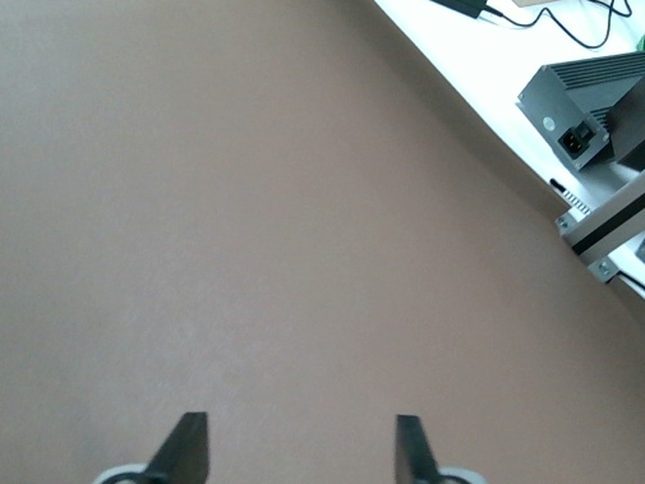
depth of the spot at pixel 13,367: 29cm
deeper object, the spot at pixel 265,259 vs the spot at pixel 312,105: the spot at pixel 312,105
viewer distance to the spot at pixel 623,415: 39cm
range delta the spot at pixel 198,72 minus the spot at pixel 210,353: 13cm
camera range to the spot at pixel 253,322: 35cm
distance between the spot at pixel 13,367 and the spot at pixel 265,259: 17cm
